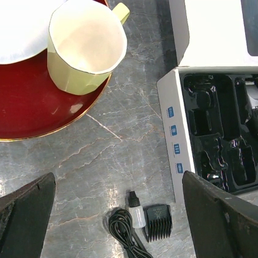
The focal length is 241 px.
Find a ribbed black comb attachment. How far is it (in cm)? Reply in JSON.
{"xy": [157, 222], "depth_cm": 36.9}
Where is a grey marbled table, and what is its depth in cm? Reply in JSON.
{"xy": [81, 159], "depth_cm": 35.3}
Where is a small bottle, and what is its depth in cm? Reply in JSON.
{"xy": [135, 211], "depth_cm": 35.5}
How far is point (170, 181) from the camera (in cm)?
39.8
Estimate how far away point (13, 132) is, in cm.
31.8
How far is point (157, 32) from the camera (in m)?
0.42
